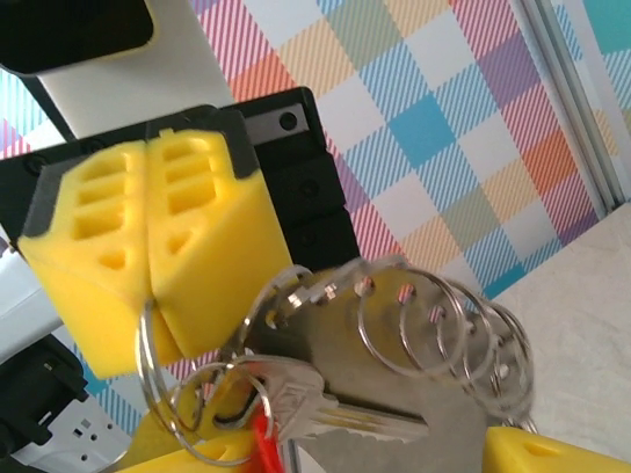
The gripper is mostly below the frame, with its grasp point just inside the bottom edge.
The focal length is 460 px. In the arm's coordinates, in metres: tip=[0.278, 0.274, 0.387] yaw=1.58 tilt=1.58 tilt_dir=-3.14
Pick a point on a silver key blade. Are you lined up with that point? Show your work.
Silver key blade: pixel (349, 415)
Going straight down, the gripper lands at: (373, 451)
Offset right in the picture ≈ -0.001 m
Offset up in the picture ≈ 0.003 m
Picture right, in the arm's axes = (cos(yaw), sin(yaw)) = (cos(1.58), sin(1.58)) = (-0.009, 1.000)
Picture up, in the arm's axes = (-sin(yaw), cos(yaw)) = (-1.000, -0.009)
Move = offset right × picture right + offset up × picture up = -0.001 × (-0.009, 1.000) + 0.003 × (-1.000, -0.009) = (-0.003, -0.001) m
Target = tip + move = (0.278, 0.274) + (-0.003, -0.001) = (0.275, 0.273) m
Distance to move = √((-0.003)² + (-0.001)²) = 0.003 m
Lined up (within 0.02 m)? 0.003 < 0.02, so yes
